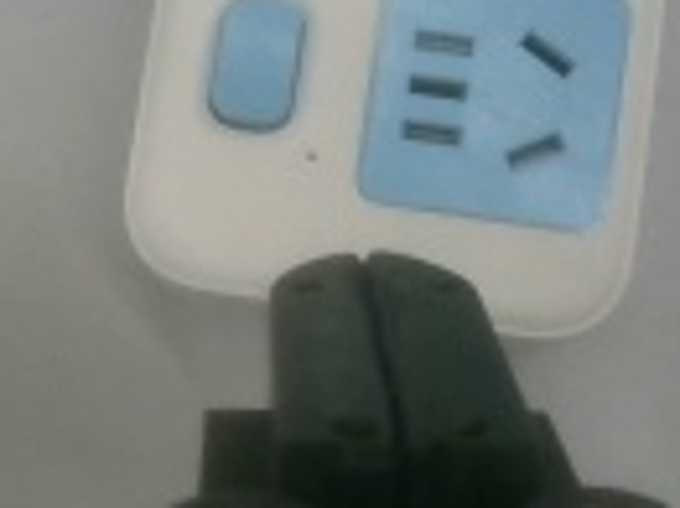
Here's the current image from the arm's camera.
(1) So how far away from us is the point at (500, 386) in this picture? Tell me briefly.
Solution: Close to 9.0 cm.
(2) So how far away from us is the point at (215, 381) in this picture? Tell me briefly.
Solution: Close to 18.3 cm.
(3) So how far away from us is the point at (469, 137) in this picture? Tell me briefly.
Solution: Close to 15.9 cm.
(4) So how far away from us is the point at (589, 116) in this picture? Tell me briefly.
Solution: Close to 15.9 cm.
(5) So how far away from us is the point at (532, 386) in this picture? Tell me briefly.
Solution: Close to 18.5 cm.
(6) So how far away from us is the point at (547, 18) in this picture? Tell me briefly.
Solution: Close to 16.0 cm.
